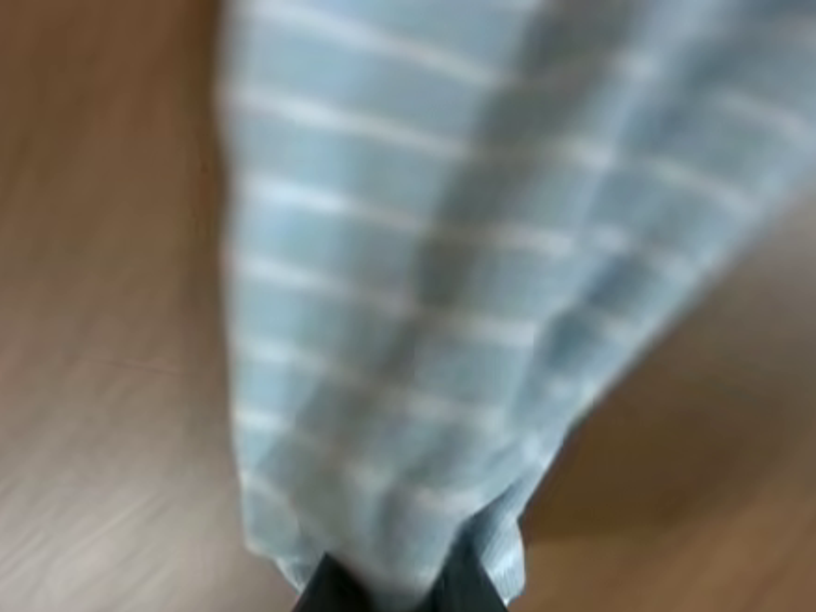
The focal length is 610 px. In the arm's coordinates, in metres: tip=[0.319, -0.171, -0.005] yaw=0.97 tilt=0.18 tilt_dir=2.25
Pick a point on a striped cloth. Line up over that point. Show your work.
Striped cloth: pixel (515, 159)
Going straight down, the gripper lands at: (407, 554)
Gap right in the image: about 0.015 m
Gap up in the image: about 0.060 m
Image right, in the arm's axes = (cos(yaw), sin(yaw)) = (cos(0.97), sin(0.97)) = (0.565, 0.825)
Image up, in the arm's axes = (-sin(yaw), cos(yaw)) = (-0.825, 0.565)
Move = gap right * image right + gap up * image up = 0.015 * (0.565, 0.825) + 0.060 * (-0.825, 0.565) = (-0.041, 0.046) m
New position = tip + move = (0.319, -0.171) + (-0.041, 0.046) = (0.278, -0.125) m
Distance to move = sqrt((-0.041)^2 + 0.046^2) = 0.062 m
Lined up to begin with (within 0.02 m)? 0.062 >= 0.02, so no
